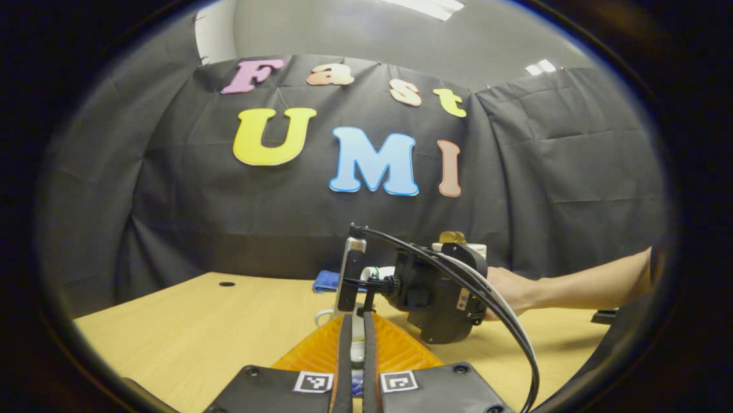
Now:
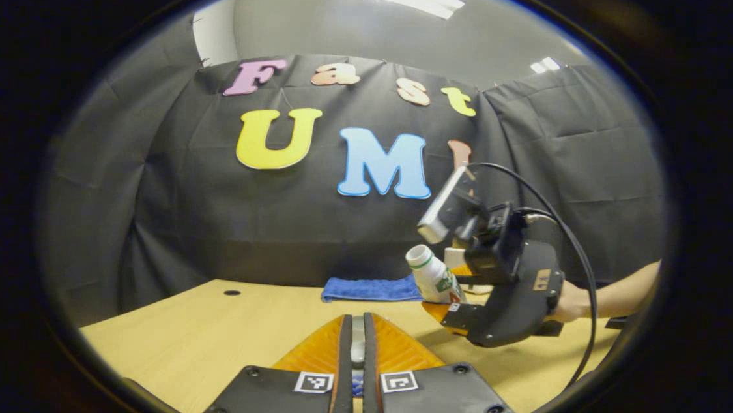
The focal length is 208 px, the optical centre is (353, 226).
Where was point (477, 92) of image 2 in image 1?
[470, 93]
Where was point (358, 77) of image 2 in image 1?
[352, 78]
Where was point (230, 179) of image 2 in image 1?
[227, 174]
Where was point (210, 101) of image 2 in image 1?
[208, 99]
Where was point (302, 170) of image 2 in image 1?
[296, 167]
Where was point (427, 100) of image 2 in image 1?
[418, 100]
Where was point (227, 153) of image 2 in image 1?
[224, 150]
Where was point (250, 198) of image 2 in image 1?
[245, 193]
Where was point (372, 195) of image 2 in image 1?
[362, 191]
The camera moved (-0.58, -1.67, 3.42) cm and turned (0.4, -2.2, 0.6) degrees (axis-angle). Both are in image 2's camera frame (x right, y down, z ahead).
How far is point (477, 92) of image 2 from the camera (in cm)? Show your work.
Same point in image 1: (470, 93)
Lens distortion: too large to triangulate
Estimated depth ≈ 93.3 cm
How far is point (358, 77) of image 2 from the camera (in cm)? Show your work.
Same point in image 1: (352, 78)
Lens distortion: too large to triangulate
Estimated depth ≈ 81.9 cm
